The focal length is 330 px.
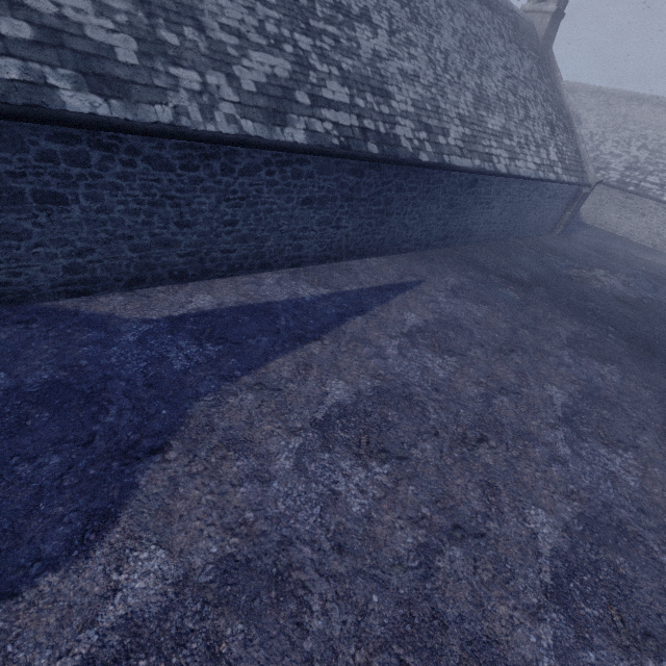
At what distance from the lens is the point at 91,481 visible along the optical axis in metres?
3.61

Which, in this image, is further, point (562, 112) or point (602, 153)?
point (602, 153)

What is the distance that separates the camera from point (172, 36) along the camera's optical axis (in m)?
5.53

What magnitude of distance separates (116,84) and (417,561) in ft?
24.5

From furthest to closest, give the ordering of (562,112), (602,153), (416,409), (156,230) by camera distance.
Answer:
(602,153)
(562,112)
(156,230)
(416,409)

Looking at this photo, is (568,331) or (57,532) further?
(568,331)

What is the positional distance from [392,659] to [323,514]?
1369 millimetres

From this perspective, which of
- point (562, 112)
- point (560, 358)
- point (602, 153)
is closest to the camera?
point (560, 358)

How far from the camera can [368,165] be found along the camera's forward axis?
8305mm

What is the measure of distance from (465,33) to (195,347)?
49.9ft

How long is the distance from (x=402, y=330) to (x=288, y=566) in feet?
16.9

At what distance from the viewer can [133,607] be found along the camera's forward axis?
2891 mm

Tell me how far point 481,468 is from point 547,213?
17.9m

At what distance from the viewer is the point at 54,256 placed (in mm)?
5359

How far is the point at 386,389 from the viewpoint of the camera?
19.0 feet

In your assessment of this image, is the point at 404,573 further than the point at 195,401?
No

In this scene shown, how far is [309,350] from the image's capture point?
620 centimetres

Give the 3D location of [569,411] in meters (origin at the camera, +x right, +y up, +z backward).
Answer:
(4.60, -1.53, -6.47)

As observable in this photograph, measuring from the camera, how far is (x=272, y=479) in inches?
160

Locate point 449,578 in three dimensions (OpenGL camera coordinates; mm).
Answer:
(1266, -2674, -3633)

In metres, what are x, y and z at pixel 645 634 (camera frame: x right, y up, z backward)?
(3.40, -3.28, -3.62)

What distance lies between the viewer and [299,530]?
3.68 m

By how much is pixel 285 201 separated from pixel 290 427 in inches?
199
